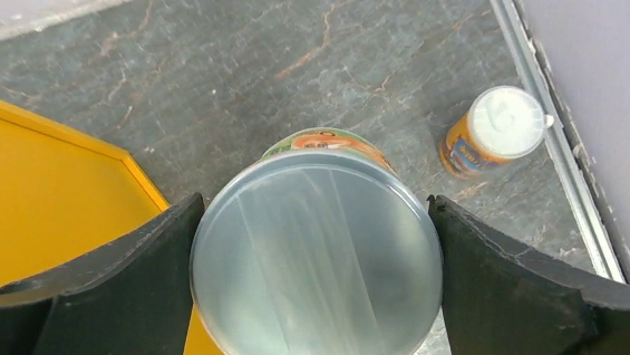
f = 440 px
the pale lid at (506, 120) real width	6 cm
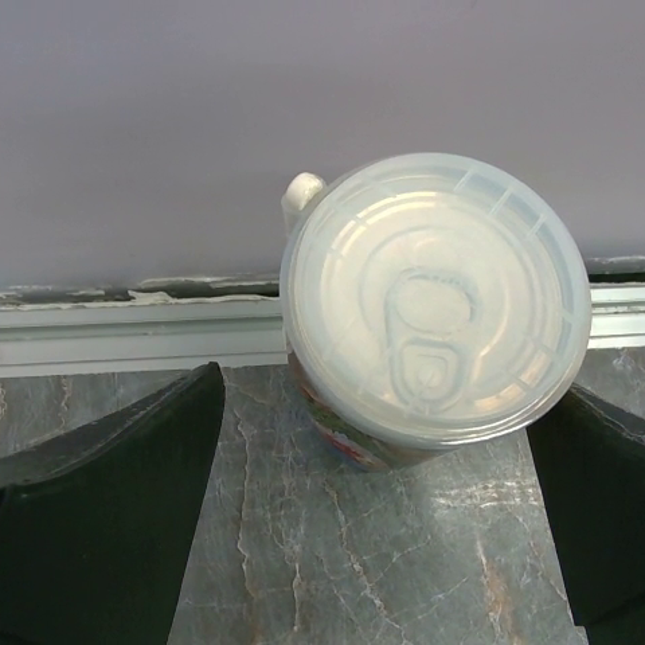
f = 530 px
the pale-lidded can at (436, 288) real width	6 cm
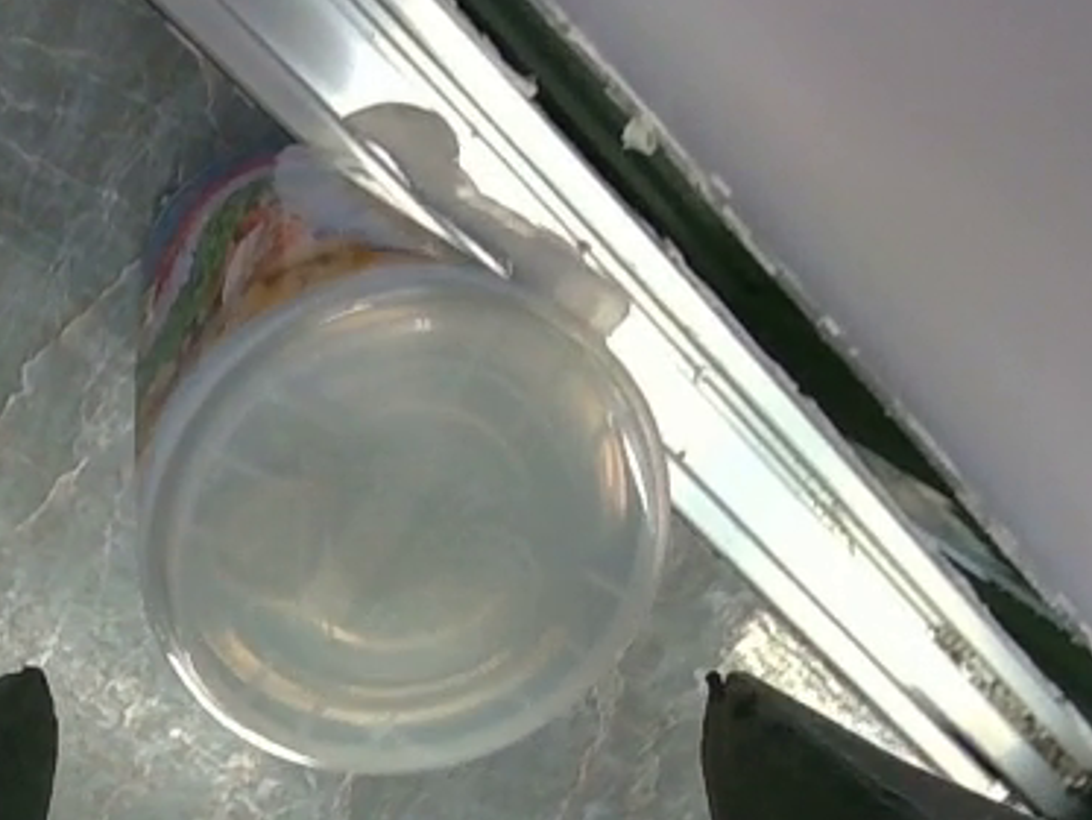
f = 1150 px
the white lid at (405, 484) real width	6 cm
